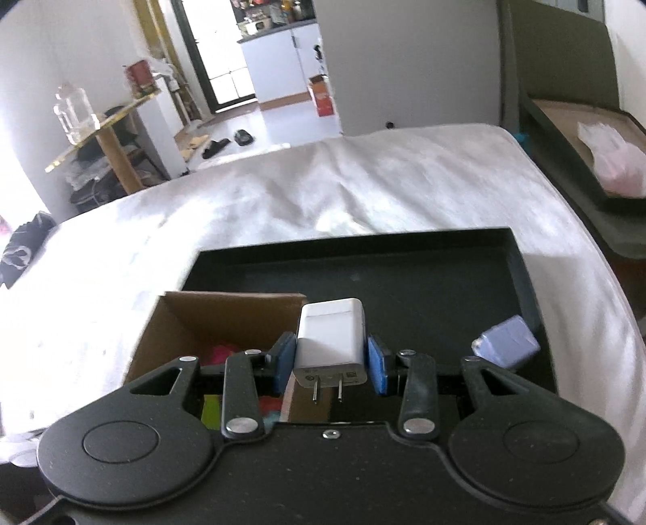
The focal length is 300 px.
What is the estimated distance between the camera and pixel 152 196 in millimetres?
647

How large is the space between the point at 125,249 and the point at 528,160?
77.7 cm

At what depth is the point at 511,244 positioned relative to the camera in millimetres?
277

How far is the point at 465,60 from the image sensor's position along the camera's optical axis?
107.5cm

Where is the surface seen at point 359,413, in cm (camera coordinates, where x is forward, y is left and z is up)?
(22.7, -2.3, -12.3)

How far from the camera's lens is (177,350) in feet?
0.808

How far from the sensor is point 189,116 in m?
2.581

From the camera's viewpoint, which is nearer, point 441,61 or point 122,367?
point 122,367

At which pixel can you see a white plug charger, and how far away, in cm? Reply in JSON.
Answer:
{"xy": [331, 335], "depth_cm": 12.2}

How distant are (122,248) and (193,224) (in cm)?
19.7

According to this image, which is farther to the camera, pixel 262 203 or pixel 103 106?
pixel 103 106

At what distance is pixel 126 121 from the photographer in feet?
3.793

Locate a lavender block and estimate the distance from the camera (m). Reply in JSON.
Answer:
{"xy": [507, 343], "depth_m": 0.200}

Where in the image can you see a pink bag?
(618, 170)

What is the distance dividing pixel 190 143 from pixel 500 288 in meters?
2.444

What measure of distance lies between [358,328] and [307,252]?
23.0cm

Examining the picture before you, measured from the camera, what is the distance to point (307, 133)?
1771mm

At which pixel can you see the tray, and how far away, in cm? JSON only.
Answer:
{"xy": [424, 283], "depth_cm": 29.9}

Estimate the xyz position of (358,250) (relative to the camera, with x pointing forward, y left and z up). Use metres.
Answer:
(0.336, -0.030, 0.017)

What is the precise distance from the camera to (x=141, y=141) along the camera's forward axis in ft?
4.335

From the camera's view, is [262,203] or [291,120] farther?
[291,120]
